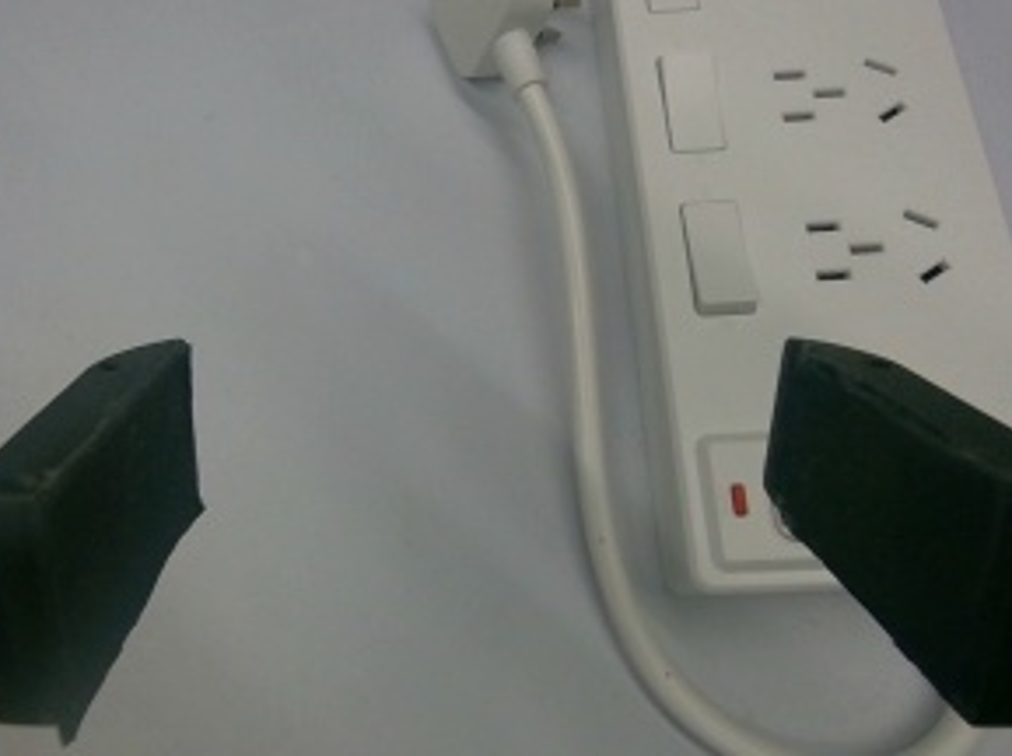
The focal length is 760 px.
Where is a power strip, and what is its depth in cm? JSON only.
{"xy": [814, 208], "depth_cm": 18.6}
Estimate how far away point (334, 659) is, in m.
0.185
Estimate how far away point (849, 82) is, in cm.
19.6
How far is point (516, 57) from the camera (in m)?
0.210
